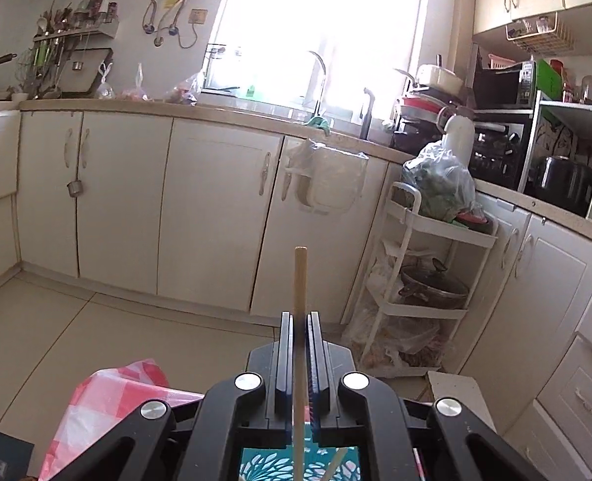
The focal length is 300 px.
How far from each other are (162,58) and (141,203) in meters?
0.842

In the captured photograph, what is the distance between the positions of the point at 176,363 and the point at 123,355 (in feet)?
0.611

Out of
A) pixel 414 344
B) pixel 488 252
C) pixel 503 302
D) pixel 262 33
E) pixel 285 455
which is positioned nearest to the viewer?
pixel 285 455

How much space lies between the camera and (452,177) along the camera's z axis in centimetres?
75.7

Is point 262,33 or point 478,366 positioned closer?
point 478,366

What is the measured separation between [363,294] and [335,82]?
1.089m

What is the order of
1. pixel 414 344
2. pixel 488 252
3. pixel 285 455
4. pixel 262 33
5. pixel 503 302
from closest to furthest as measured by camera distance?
pixel 285 455 < pixel 503 302 < pixel 488 252 < pixel 414 344 < pixel 262 33

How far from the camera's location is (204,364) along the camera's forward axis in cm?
92.5

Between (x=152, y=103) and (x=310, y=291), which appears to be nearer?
(x=152, y=103)

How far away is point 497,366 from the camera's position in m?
0.754

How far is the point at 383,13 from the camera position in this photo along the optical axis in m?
1.314

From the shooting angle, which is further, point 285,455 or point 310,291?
point 310,291

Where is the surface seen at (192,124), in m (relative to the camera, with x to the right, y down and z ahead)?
(-0.334, -0.375, 0.894)

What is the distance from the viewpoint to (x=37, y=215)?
905mm

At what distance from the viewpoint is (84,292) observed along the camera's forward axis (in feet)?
3.454

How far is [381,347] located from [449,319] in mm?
294

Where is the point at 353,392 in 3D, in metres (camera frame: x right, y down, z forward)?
(0.015, 0.041, 0.073)

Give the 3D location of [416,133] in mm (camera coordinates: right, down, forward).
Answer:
(587, -523, 1340)

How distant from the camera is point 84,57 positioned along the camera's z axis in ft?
3.494

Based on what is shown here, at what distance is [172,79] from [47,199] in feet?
2.693

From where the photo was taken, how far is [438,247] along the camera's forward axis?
1.090 meters

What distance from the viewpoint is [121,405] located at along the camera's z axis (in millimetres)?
272

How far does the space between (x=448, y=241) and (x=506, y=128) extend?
0.582 meters
